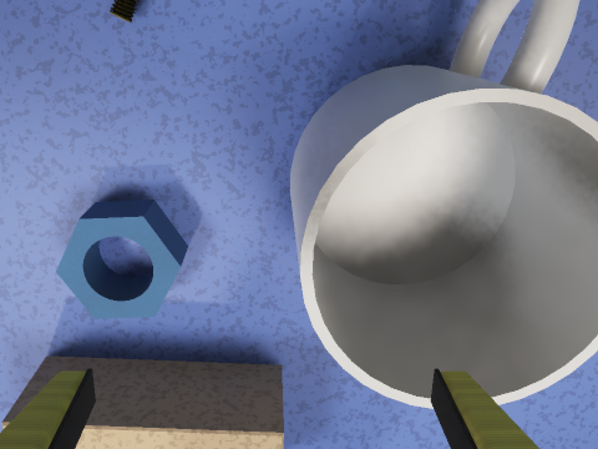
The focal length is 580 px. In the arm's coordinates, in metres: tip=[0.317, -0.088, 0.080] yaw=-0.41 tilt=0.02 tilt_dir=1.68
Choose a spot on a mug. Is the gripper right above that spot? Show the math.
Mug: at (466, 220)
Going straight down, the gripper lands at: (266, 208)
Offset right in the picture: about 0.074 m
Offset up in the picture: about -0.003 m
Picture right, in the arm's axes = (cos(yaw), sin(yaw)) = (cos(-0.41), sin(-0.41)) = (0.917, -0.399)
Picture up, in the arm's axes = (-sin(yaw), cos(yaw)) = (0.399, 0.917)
Move = offset right * picture right + offset up * picture up = 0.074 * (0.917, -0.399) + (-0.003) * (0.399, 0.917) = (0.067, -0.032) m
Target = tip + move = (0.317, -0.088) + (0.067, -0.032) = (0.384, -0.120) m
Length of the move = sqrt(0.067^2 + (-0.032)^2) = 0.074 m
Lined up (within 0.02 m)? 0.074 >= 0.02, so no
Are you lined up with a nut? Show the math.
Nut: at (110, 284)
Going straight down, the gripper lands at: (266, 208)
Offset right in the picture: about -0.058 m
Offset up in the picture: about -0.026 m
Picture right, in the arm's axes = (cos(yaw), sin(yaw)) = (cos(-0.41), sin(-0.41)) = (0.917, -0.399)
Picture up, in the arm's axes = (-sin(yaw), cos(yaw)) = (0.399, 0.917)
Move = offset right * picture right + offset up * picture up = -0.058 * (0.917, -0.399) + (-0.026) * (0.399, 0.917) = (-0.064, -0.001) m
Target = tip + move = (0.317, -0.088) + (-0.064, -0.001) = (0.253, -0.089) m
Length of the move = sqrt((-0.064)^2 + (-0.001)^2) = 0.064 m
Lined up (within 0.02 m)? 0.064 >= 0.02, so no
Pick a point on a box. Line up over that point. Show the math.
Box: at (173, 403)
Going straight down, the gripper lands at: (266, 208)
Offset right in the picture: about -0.034 m
Offset up in the picture: about -0.066 m
Picture right, in the arm's axes = (cos(yaw), sin(yaw)) = (cos(-0.41), sin(-0.41)) = (0.917, -0.399)
Picture up, in the arm's axes = (-sin(yaw), cos(yaw)) = (0.399, 0.917)
Move = offset right * picture right + offset up * picture up = -0.034 * (0.917, -0.399) + (-0.066) * (0.399, 0.917) = (-0.058, -0.047) m
Target = tip + move = (0.317, -0.088) + (-0.058, -0.047) = (0.259, -0.135) m
Length of the move = sqrt((-0.058)^2 + (-0.047)^2) = 0.075 m
Already lined up (within 0.02 m)? 0.075 >= 0.02, so no
